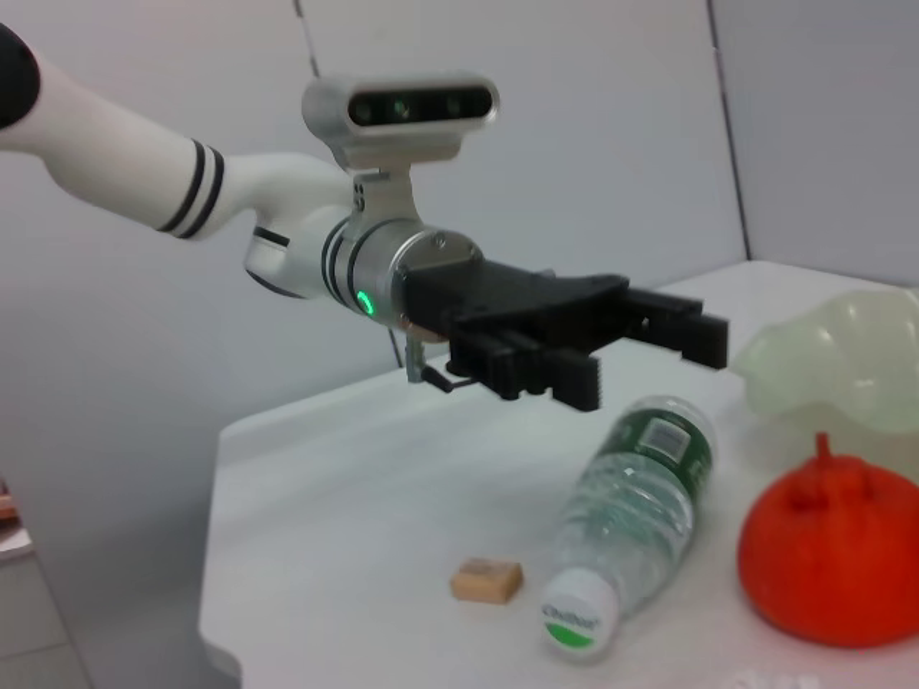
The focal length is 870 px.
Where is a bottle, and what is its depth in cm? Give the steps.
Pixel: (629, 510)
Edge pixels: (570, 499), (680, 554)
Size in the image = √((680 - 570)² + (554 - 499)²) = 123 px
Physical size ≈ 5.6 cm
Depth = focal length × physical size / size in the image = 870 × 5.6 / 123 = 39.6 cm
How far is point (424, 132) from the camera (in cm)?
41.9
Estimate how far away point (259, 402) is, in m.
0.894
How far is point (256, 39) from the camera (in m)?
0.812
